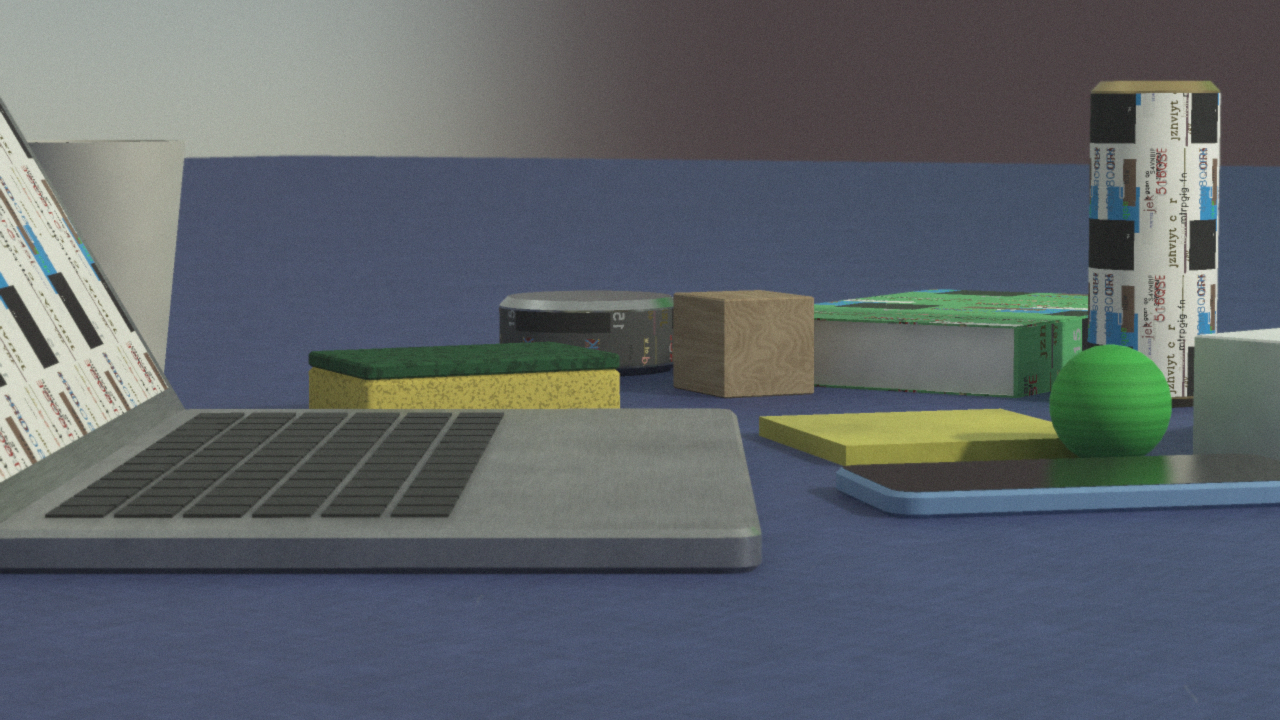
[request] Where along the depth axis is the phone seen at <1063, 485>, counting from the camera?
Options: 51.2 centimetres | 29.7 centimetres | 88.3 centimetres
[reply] 88.3 centimetres
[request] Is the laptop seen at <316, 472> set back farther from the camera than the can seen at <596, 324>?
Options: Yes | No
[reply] No
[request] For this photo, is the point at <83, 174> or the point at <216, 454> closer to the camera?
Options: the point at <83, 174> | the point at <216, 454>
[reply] the point at <216, 454>
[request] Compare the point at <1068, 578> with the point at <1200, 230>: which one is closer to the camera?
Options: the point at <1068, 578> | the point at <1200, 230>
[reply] the point at <1068, 578>
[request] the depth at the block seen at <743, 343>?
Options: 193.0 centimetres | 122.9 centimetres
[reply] 122.9 centimetres
